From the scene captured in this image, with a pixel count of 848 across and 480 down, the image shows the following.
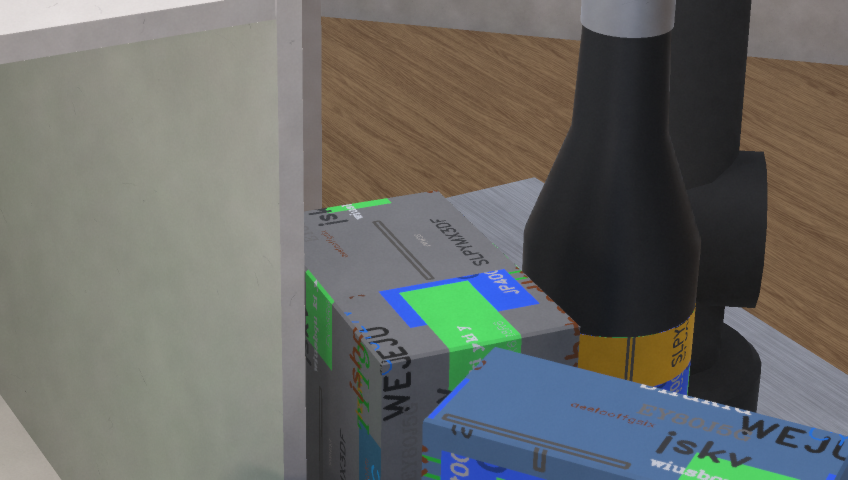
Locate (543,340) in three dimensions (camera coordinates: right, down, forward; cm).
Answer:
(3.2, 2.7, 50.5)

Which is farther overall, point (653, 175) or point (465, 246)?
point (653, 175)

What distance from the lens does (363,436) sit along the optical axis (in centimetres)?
51.0

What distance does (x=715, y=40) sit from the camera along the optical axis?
27.87 inches

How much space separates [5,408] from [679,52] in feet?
1.023

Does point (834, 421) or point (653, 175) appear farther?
point (834, 421)

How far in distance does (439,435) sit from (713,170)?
323 mm

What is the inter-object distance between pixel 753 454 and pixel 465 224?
0.169 metres

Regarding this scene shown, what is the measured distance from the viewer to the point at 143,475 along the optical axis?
0.633m

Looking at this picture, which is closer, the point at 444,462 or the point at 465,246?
the point at 444,462

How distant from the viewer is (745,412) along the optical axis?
432mm

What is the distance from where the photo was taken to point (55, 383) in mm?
706

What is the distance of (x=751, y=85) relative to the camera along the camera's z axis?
3694mm

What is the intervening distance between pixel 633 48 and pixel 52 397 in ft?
0.889

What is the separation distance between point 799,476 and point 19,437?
0.425 metres

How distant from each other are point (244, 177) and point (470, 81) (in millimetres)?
3200

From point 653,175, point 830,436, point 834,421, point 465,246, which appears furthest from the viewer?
point 834,421

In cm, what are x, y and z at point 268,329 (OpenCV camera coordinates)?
(-4.2, 2.4, 50.8)

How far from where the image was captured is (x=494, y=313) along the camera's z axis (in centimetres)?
51.2

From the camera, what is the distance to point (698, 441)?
1.377 ft

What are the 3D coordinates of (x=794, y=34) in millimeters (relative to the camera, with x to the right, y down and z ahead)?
(755, -419, 3804)

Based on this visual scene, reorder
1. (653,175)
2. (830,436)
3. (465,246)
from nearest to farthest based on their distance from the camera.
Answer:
1. (830,436)
2. (465,246)
3. (653,175)

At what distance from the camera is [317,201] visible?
8.120 ft
